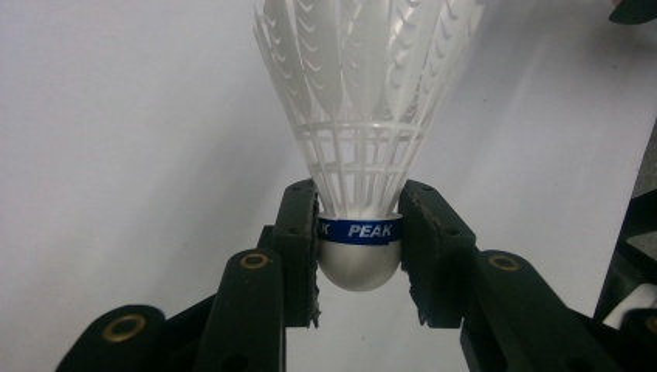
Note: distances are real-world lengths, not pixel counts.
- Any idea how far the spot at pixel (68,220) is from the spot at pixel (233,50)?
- They're about 161 mm apart.
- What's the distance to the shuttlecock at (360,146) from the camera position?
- 77 mm.
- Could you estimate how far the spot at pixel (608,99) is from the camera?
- It's 251 mm away.
